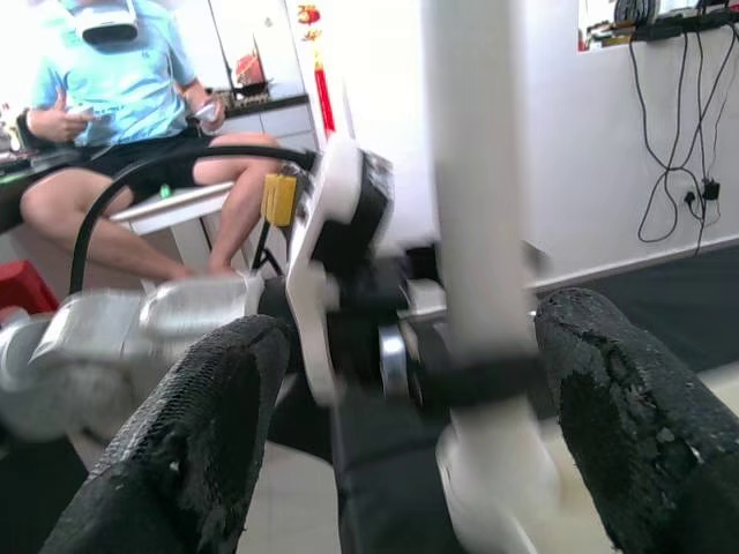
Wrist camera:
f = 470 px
**Question:** Estimate the camera's range to the spot at (368, 511). Measure in centimetres.
**Answer:** 26.3 centimetres.

**Question:** I want to know how far the spot at (355, 201) is from the camera. Measure in centimetres.
**Answer:** 17.3 centimetres.

**Question:** What is the distance between the camera and the spot at (38, 428) (centimetres)?
**Answer:** 23.4 centimetres.

**Question:** Depth estimate for the spot at (370, 449), please. Measure in centimetres.
**Answer:** 30.0 centimetres.

**Question:** Estimate the true distance between the spot at (398, 442) and the spot at (139, 349). Measure in centimetres.
**Answer:** 17.0 centimetres.

**Question:** The spot at (576, 351): less than 4 centimetres from camera? Reply YES or NO.
**Answer:** NO.

**Question:** Estimate how far from the lens the spot at (139, 349) is. Measure in centimetres.
**Answer:** 22.1 centimetres.

**Question:** depth of the spot at (398, 442)
Measure in centimetres.
**Answer:** 30.3 centimetres.

